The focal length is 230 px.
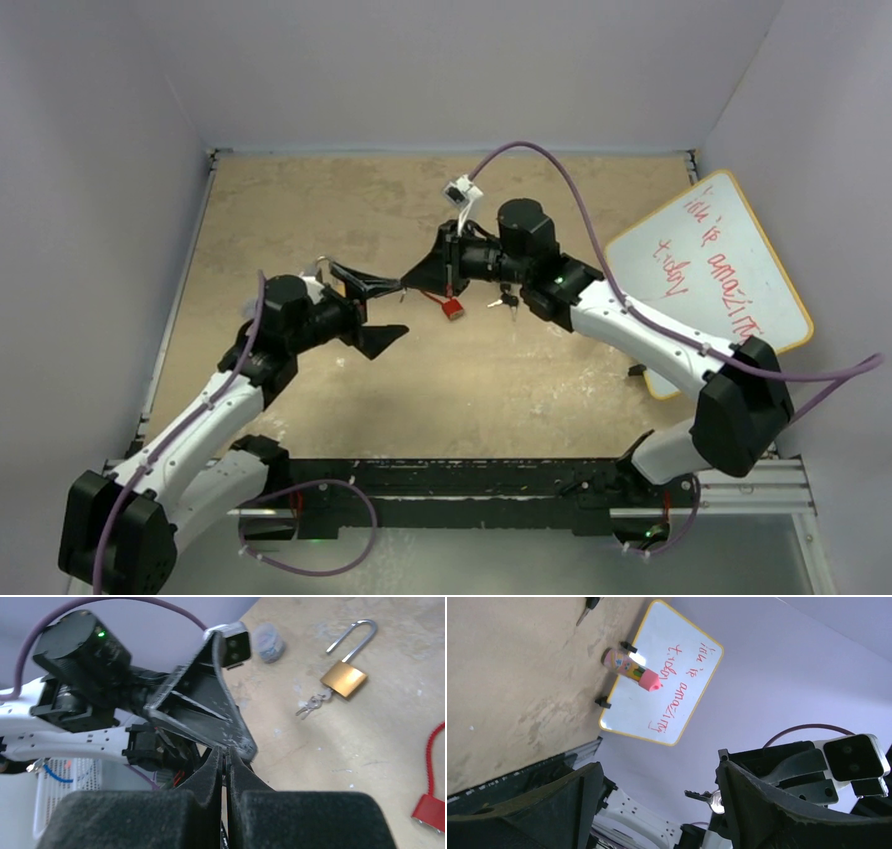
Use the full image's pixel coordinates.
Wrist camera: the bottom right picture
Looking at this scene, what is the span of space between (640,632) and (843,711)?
0.745 metres

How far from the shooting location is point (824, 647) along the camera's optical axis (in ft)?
2.562

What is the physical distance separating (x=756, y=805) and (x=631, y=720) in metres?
0.562

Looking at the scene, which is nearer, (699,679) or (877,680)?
(699,679)

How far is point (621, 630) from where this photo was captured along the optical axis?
19.47 inches

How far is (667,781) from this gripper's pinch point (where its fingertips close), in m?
0.705

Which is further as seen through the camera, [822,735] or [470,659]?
[822,735]

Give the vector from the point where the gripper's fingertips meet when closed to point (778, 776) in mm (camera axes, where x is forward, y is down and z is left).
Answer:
(33, 16, -92)

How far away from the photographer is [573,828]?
0.328ft

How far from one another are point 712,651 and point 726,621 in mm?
207

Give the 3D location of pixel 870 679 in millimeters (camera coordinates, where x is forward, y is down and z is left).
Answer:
(780, -157, -692)

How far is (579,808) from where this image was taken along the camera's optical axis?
0.349 ft

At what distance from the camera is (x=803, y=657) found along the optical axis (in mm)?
785

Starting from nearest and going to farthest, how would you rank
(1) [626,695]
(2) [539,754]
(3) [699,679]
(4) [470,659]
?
(4) [470,659] < (2) [539,754] < (1) [626,695] < (3) [699,679]

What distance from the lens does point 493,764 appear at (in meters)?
0.324

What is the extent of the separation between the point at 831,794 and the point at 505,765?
434mm

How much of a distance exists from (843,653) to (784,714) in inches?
11.60

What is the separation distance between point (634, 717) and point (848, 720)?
750 millimetres

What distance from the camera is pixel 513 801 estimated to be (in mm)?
79

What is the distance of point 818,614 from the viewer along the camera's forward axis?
2.451 feet

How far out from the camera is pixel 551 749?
0.484 m

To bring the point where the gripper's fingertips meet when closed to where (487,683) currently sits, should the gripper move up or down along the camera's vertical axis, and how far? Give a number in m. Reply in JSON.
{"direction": "up", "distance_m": 0.069}

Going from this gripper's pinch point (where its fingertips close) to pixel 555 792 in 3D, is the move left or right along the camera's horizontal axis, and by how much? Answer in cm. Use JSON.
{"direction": "left", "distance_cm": 3.8}

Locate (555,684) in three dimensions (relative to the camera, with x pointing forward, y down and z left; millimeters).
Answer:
(364, -65, 191)

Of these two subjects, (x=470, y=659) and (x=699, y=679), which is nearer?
(x=470, y=659)

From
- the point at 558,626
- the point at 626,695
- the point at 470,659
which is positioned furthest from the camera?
the point at 626,695

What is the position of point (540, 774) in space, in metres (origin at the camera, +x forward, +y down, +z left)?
(0.472, 0.104, 0.279)
